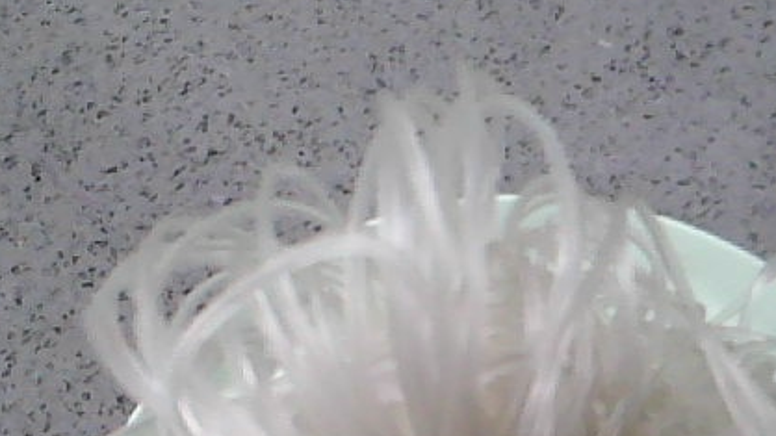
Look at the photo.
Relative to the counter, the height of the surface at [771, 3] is 0.00 m.
